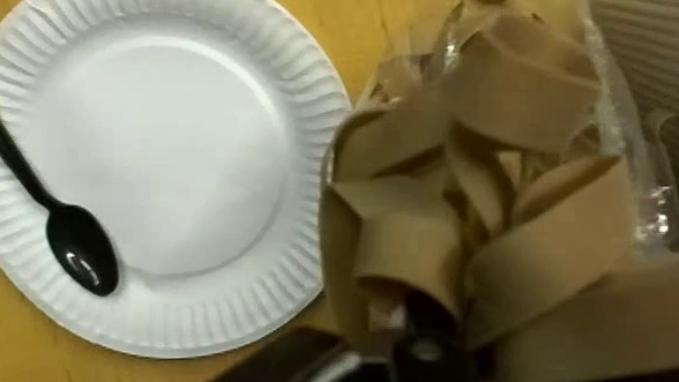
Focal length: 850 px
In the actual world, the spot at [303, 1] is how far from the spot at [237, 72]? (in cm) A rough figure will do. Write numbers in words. five centimetres
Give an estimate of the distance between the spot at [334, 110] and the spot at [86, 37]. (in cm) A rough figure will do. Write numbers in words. fourteen centimetres
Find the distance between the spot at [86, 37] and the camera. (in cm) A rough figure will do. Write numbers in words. forty-six centimetres
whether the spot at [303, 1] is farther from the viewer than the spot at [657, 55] yes
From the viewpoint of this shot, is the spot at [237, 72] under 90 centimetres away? yes
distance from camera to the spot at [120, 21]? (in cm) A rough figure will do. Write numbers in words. forty-five centimetres
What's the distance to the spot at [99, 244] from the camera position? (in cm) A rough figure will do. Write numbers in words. forty-eight centimetres
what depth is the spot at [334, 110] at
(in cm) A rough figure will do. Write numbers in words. forty-five centimetres
